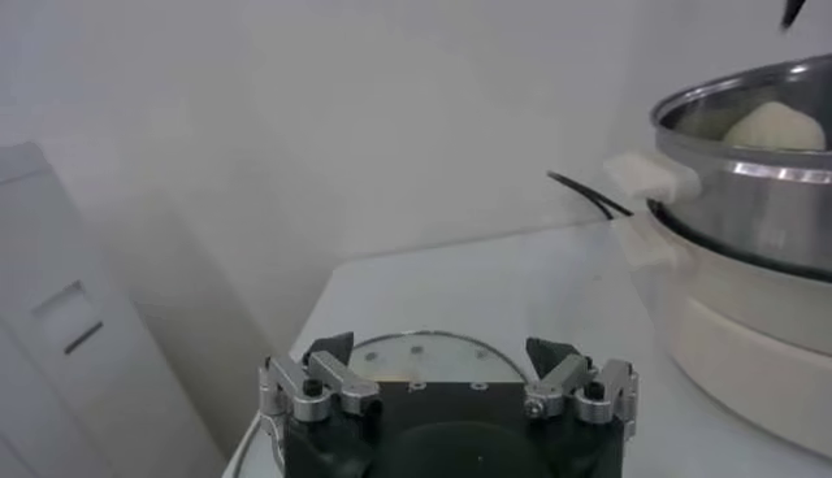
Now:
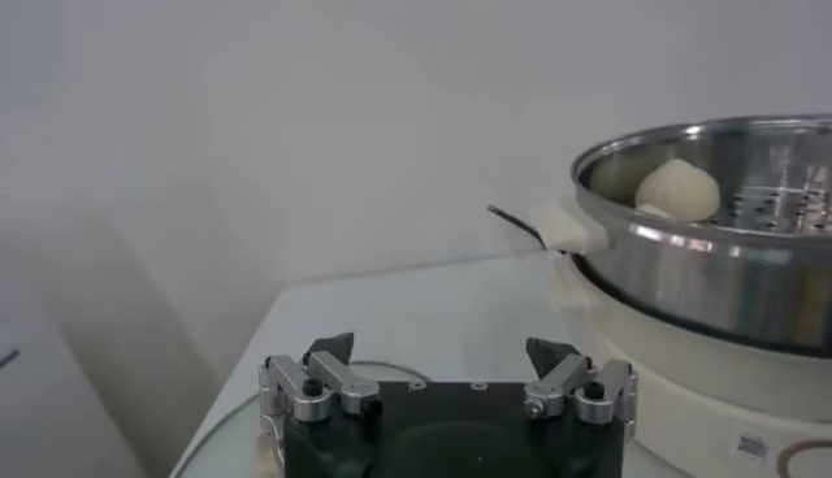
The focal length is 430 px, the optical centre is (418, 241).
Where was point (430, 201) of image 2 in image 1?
[486, 172]
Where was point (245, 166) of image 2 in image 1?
[300, 142]
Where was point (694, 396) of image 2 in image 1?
[807, 356]
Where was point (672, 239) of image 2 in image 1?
[781, 173]
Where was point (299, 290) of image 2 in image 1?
[355, 265]
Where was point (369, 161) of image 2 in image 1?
[423, 132]
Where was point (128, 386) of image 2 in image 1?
[196, 360]
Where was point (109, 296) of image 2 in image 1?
[177, 274]
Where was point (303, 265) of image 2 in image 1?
[358, 241]
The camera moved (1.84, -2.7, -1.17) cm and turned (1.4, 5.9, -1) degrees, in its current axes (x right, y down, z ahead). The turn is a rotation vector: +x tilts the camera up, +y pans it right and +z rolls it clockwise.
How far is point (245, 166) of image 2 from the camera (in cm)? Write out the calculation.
Match in image 1: (300, 142)
Lens distortion: small
With the camera's turn undone = (300, 142) rotated by (-1.4, -5.9, 1) degrees = (253, 147)
Disparity in y = 147 − 166 = -19 px
Pixels from centre = 147 − 241 = -94 px
Depth = (focal length × move down − pixels from centre × move ahead) / disparity = (430 × (-2.7) − (-94) × (-1.17)) / (-19) = (-1161 − 109.98) / (-19) = -1270.98 / (-19) = 66.9 cm
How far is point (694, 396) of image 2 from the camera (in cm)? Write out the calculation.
Match in image 1: (807, 356)
Lens distortion: small
With the camera's turn undone = (807, 356) rotated by (-1.4, -5.9, 1) degrees = (733, 363)
Disparity in x = 733 − 694 = 39 px
Pixels from centre = 733 − 418 = 315 px
Depth = (focal length × move right − pixels from centre × move ahead) / disparity = (430 × 1.84 − 315 × (-1.17)) / 39 = (791.2 − (-368.55)) / 39 = 1159.75 / 39 = 29.7 cm
